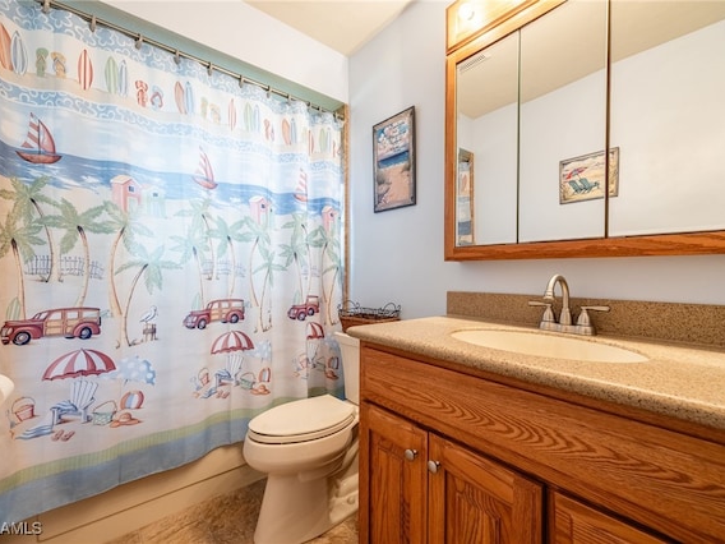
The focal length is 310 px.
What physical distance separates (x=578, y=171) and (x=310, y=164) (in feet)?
4.25

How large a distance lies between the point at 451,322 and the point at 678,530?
74 centimetres

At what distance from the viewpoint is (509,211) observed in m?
1.19

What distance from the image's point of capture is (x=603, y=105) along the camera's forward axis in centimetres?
96

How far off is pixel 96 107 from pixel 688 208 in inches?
77.1

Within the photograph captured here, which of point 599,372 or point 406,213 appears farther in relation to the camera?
point 406,213

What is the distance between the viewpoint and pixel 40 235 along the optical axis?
1.08 meters

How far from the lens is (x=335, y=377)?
1843 mm

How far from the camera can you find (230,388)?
148 cm

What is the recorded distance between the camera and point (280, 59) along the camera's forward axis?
1.62m

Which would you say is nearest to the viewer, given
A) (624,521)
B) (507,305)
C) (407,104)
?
(624,521)

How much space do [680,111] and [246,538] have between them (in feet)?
6.76

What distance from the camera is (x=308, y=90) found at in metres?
1.74

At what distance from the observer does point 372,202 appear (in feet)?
5.82

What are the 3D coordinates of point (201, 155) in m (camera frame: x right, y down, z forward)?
(-0.73, -0.53, 1.41)

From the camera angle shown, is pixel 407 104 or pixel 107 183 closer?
pixel 107 183

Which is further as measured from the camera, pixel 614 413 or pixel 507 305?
pixel 507 305

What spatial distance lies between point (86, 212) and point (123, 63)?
0.62 m

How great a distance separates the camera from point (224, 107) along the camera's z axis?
1.47 m

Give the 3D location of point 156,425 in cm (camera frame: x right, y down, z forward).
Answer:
(-86, 64, 130)

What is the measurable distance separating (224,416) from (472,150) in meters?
1.64

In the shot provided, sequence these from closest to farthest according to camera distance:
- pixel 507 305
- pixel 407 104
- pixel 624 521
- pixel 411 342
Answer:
pixel 624 521
pixel 411 342
pixel 507 305
pixel 407 104

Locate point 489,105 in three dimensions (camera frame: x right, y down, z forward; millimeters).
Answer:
(504, -661, 1236)
